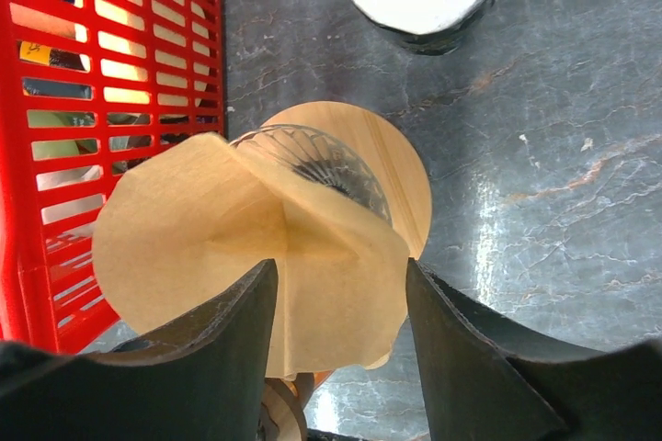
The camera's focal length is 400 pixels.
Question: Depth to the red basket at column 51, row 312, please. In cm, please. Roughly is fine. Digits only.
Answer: 20

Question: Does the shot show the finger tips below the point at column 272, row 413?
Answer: no

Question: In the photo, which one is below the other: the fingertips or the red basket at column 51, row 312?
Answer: the red basket at column 51, row 312

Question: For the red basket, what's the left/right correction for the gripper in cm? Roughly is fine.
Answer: 14 to the left

